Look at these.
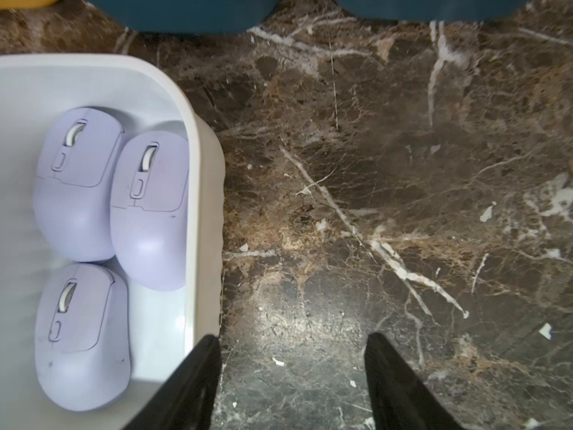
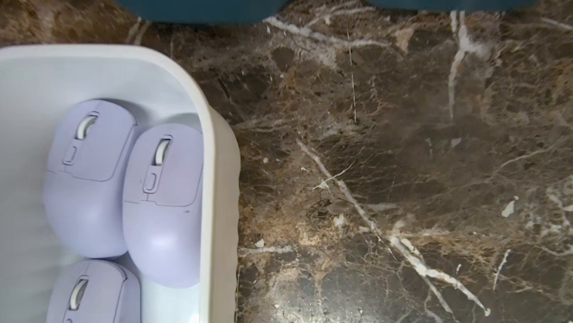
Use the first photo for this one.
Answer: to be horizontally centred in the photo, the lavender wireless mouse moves right.
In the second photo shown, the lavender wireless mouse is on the left.
